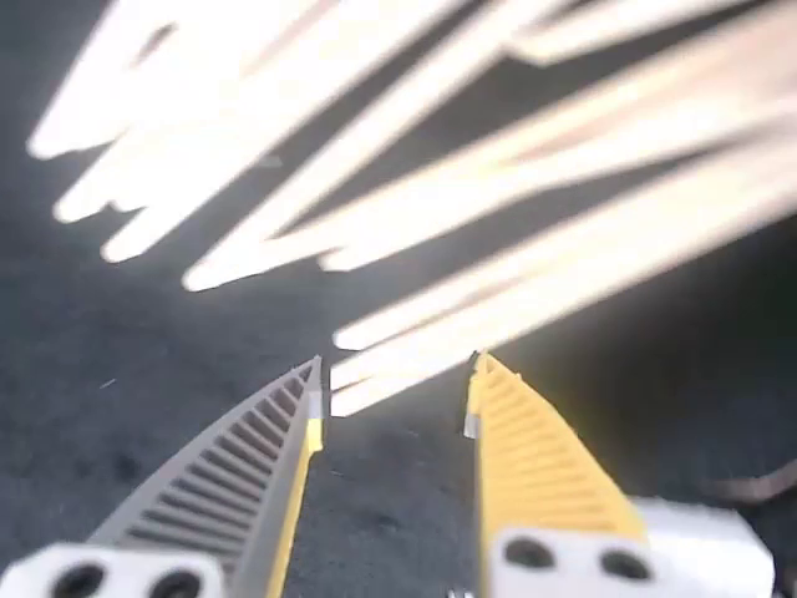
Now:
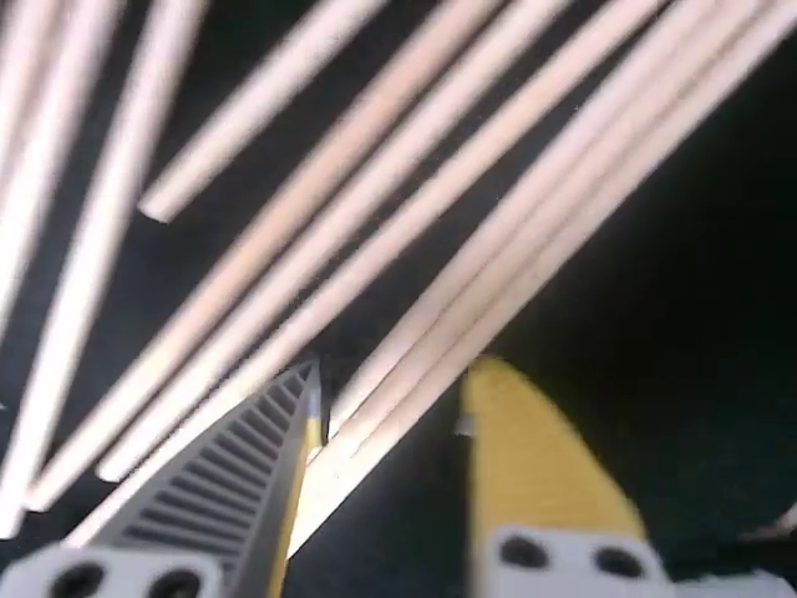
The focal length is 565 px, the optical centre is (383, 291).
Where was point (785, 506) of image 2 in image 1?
[773, 468]
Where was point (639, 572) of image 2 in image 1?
on the gripper
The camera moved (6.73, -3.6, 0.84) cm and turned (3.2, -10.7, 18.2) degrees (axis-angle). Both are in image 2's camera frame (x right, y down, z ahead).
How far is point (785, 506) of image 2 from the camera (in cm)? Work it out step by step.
Match in image 1: (773, 468)
Lens distortion: small
Without the rotation = (773, 468) rotated by (-3.2, 10.7, -18.2) degrees = (1013, 362)
Shift in x = 1013 - 785 = 228 px
Pixels from centre = 1013 - 383 = 630 px
Depth = (focal length * move right - pixels from centre * move ahead) / shift = (565 * 6.73 - 630 * 0.84) / 228 = (3802.45 - 529.2) / 228 = 3273.25 / 228 = 14.4 cm
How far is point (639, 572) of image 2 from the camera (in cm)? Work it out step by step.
Match in image 1: it moves with the camera, so can't triangulate
Estimated depth ≈ 7.3 cm
